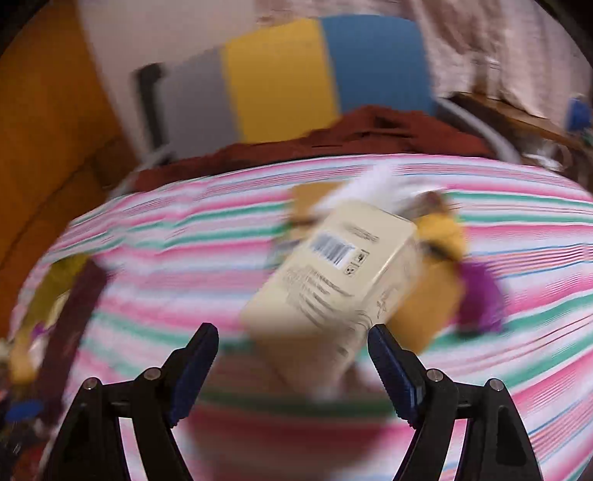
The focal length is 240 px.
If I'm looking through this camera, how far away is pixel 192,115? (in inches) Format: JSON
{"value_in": 32.1}
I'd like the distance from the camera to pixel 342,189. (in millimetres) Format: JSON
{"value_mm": 170}
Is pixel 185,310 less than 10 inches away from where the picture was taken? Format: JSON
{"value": true}
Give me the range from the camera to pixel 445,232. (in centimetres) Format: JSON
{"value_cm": 16.8}
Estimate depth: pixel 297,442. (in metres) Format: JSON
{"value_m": 0.114}
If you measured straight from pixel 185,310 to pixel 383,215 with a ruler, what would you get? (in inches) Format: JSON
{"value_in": 7.9}
